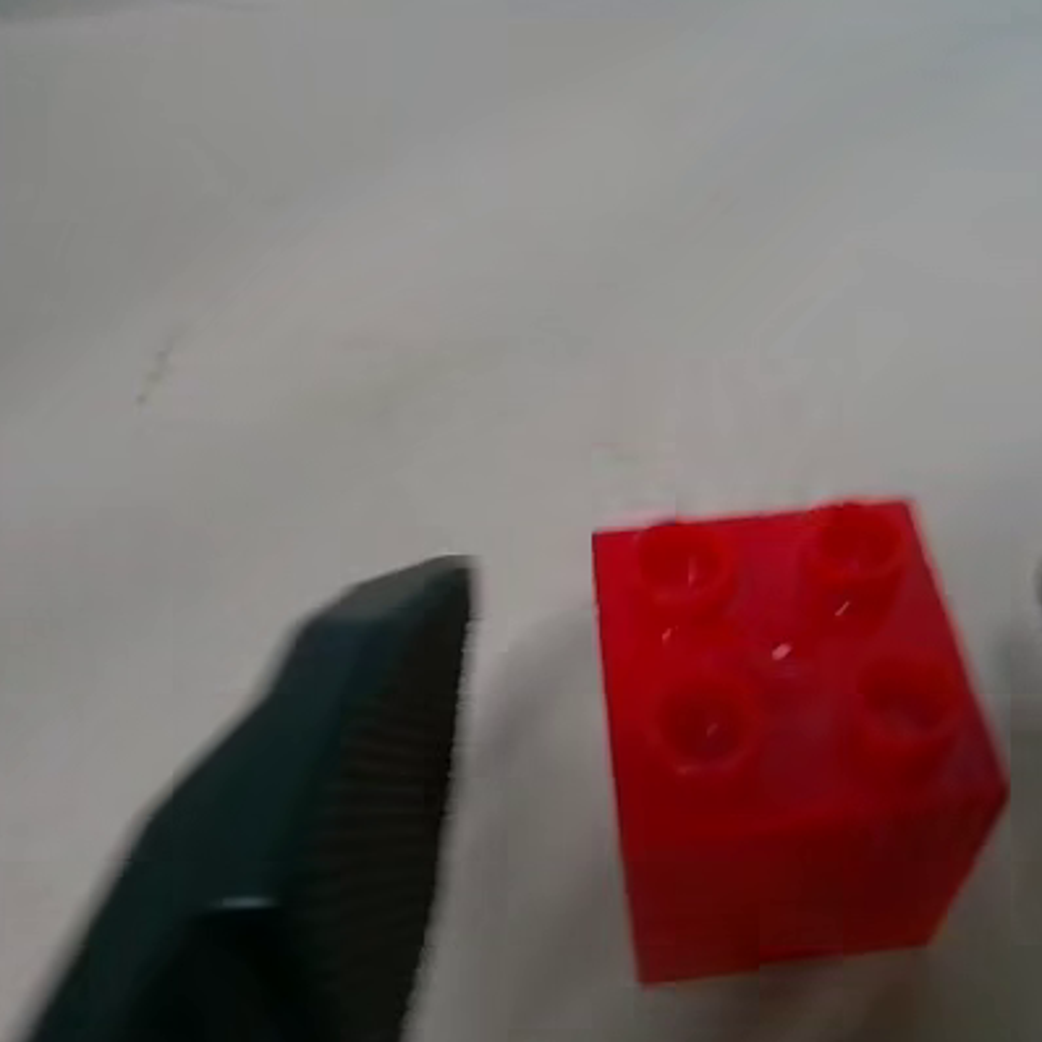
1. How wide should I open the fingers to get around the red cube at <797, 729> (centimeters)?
3 cm
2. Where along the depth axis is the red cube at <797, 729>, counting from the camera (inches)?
3 in
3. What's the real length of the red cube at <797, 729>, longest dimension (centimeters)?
4 cm
